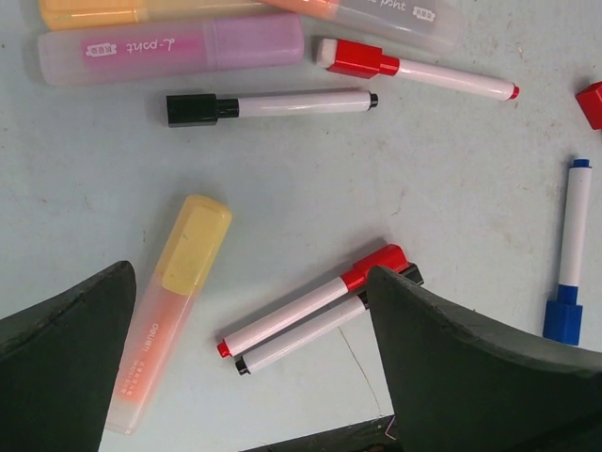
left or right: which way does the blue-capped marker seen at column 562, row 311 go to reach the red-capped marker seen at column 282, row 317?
left
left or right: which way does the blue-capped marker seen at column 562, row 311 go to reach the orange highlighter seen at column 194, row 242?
left
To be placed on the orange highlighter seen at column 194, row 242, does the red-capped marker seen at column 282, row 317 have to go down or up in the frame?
up
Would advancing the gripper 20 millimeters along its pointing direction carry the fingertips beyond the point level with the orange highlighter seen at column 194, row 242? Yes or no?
no
